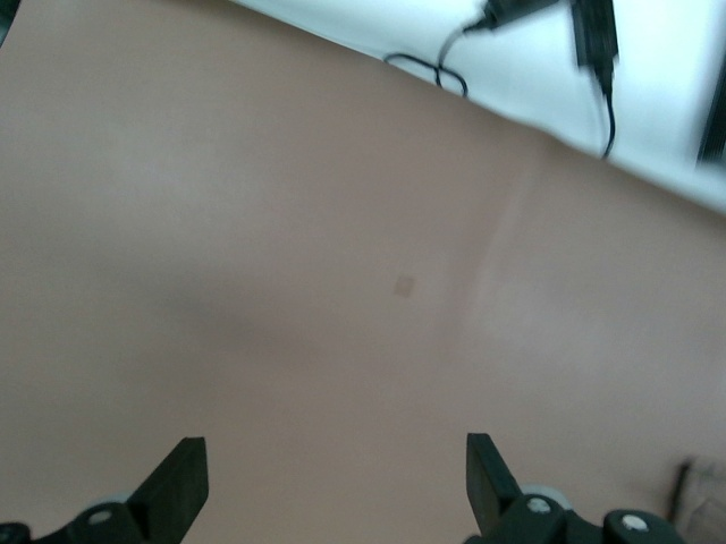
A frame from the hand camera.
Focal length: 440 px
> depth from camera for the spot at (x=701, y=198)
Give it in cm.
62.2 centimeters from the camera.
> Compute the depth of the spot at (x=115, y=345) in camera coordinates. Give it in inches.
About 24.6 inches.
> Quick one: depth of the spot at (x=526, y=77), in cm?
It's 63.0 centimeters away.
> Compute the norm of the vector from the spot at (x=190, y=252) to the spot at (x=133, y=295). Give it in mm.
It's about 103 millimeters.
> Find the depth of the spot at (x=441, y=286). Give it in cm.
Approximately 62.3 centimeters.
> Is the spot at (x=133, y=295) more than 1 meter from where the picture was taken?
No
